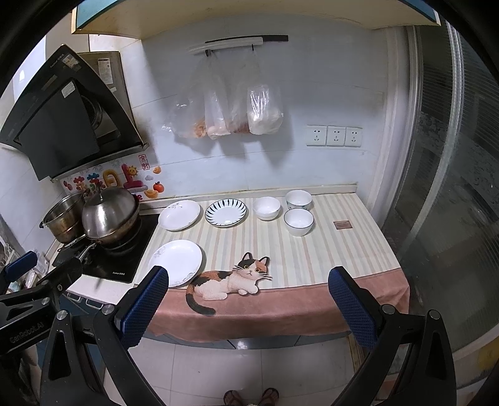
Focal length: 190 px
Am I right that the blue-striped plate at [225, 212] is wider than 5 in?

Yes.

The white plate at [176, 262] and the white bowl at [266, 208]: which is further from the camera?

white bowl

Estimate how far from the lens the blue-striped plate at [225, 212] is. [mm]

838

